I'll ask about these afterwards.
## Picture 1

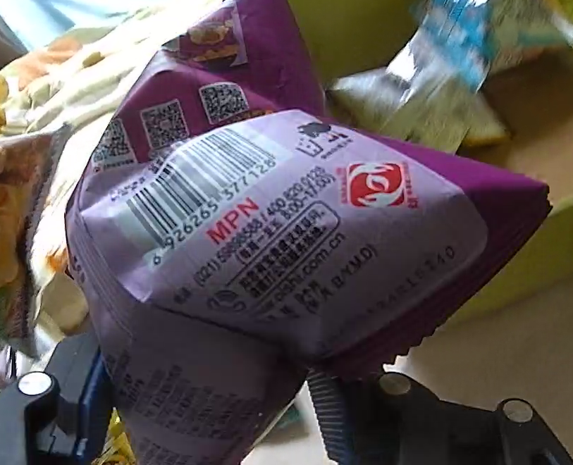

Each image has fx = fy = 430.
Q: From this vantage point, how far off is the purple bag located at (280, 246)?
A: Roughly 6.7 cm
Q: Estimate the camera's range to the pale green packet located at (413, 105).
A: Roughly 27.8 cm
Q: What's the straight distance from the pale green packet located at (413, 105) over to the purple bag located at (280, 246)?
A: Roughly 24.5 cm
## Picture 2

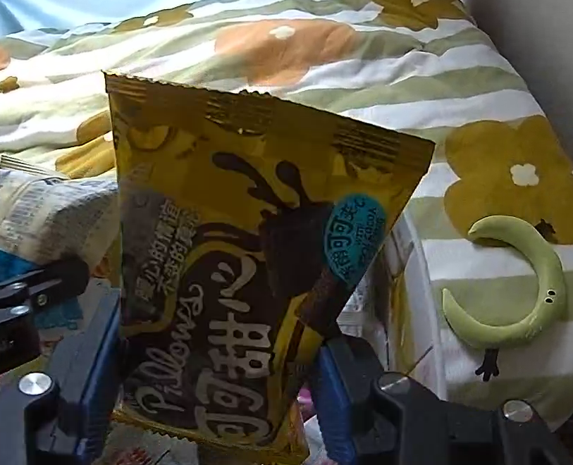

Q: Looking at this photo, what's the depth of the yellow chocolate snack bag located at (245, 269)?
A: Roughly 9.0 cm
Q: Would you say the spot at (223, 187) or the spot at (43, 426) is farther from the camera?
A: The spot at (223, 187)
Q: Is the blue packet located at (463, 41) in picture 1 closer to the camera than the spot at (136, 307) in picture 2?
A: No
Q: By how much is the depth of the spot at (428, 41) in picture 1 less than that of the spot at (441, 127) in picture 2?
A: 37.9 cm
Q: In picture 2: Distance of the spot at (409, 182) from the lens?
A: Roughly 8.4 cm
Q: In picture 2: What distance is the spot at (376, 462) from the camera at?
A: Roughly 7.0 cm
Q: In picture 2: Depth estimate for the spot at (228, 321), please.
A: Roughly 9.4 cm
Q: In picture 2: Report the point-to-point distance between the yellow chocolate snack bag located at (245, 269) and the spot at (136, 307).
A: Roughly 2.7 cm
